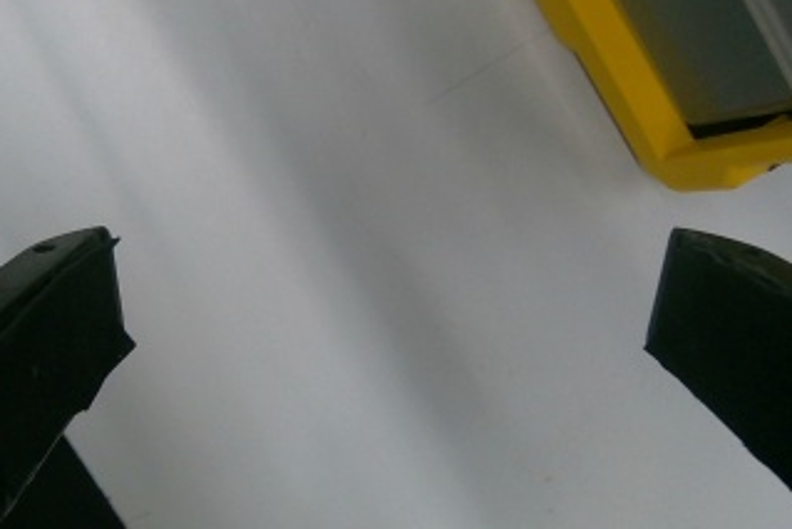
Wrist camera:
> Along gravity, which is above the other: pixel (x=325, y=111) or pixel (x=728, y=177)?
It's pixel (x=728, y=177).
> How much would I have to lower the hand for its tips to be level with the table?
I'd estimate 12.6 cm.
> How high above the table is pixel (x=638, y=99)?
Its height is 2.5 cm.
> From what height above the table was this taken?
It's 23.7 cm up.
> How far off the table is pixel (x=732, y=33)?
It's 7.2 cm up.
